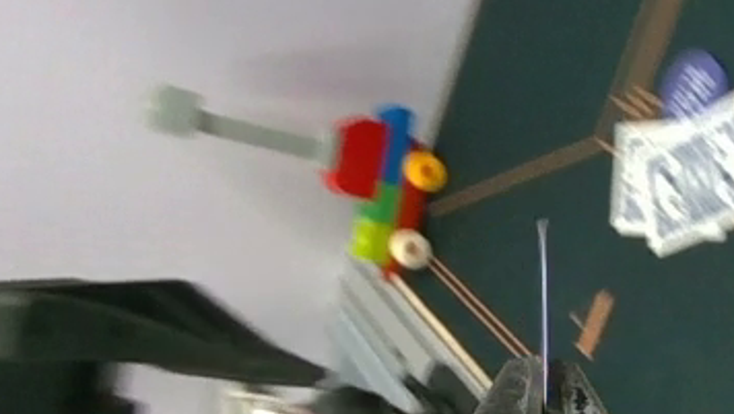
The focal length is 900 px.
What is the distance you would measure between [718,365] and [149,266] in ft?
1.658

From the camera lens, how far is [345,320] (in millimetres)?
860

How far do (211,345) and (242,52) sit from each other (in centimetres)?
43.9

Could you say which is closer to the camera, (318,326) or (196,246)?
(196,246)

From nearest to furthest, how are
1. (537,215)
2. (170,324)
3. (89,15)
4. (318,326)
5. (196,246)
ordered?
(170,324)
(537,215)
(89,15)
(196,246)
(318,326)

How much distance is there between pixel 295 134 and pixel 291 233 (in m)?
0.138

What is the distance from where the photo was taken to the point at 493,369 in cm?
63.0

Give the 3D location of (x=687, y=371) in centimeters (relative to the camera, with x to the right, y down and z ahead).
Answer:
(17.4, 9.0, 46.3)

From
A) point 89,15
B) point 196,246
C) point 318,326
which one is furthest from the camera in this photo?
point 318,326

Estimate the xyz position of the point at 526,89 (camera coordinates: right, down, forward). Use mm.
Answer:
(116, -85, 645)

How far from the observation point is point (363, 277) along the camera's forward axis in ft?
2.750

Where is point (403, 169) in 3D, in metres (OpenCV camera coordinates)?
(0.032, -0.029, 0.736)

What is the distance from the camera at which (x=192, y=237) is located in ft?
2.625

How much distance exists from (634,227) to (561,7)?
184 mm

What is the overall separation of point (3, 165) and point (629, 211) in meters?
0.468

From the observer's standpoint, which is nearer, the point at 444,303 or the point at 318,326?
the point at 444,303

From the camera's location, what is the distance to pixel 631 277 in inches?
20.32

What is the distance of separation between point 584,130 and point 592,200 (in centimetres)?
4.9

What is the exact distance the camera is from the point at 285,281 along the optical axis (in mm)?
848

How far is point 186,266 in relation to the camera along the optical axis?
31.84 inches

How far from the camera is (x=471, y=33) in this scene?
728 millimetres

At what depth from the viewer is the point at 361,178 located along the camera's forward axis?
2.385 ft

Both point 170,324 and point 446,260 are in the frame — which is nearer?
point 170,324
